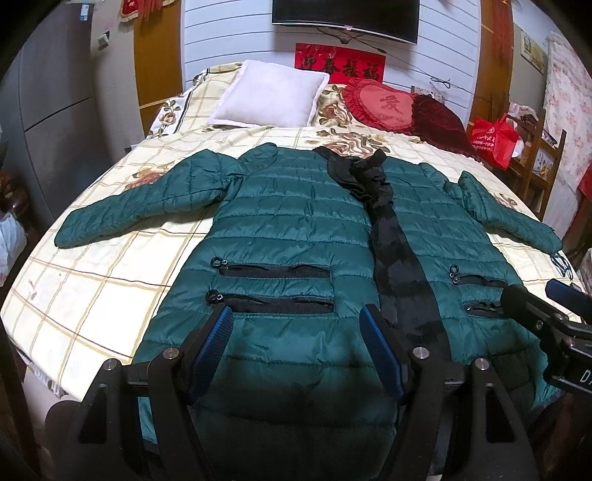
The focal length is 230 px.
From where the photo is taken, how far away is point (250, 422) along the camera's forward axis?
0.12 m

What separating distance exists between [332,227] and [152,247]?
0.819ft

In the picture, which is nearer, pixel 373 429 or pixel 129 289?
pixel 373 429

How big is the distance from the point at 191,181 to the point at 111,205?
188mm

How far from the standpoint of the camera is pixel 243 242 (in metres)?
0.25

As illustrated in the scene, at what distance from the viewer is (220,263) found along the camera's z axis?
227 millimetres

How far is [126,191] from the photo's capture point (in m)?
0.36

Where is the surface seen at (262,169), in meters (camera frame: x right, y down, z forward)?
(-0.060, -0.138, 0.379)

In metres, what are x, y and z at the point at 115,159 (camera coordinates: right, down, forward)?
(-1.346, -0.662, 1.204)

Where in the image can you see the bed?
(92, 296)

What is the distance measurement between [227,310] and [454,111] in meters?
1.59

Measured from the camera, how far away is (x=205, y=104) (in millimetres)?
794

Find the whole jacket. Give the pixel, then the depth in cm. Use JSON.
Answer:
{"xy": [288, 229], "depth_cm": 26.6}

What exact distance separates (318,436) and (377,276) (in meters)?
0.15

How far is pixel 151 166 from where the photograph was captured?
0.49 metres

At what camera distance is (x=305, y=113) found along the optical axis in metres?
0.78

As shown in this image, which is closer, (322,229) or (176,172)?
(322,229)

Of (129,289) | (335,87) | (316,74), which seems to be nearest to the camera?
(129,289)

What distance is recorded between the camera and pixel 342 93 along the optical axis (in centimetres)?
96.5
